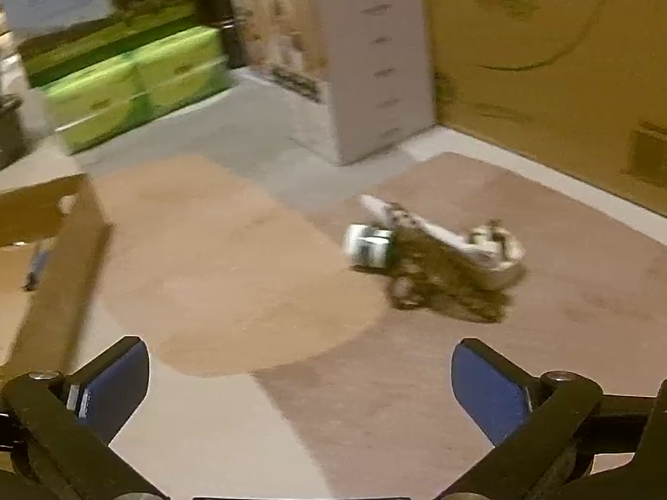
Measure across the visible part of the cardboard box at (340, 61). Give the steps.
Real span ≈ 17.2 cm
Edge pixels: (269, 69), (428, 52)
Span in the image = √((428 − 269)² + (69 − 52)²) = 160 px
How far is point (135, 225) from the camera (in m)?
0.545
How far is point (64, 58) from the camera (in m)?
0.728
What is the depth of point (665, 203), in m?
0.399
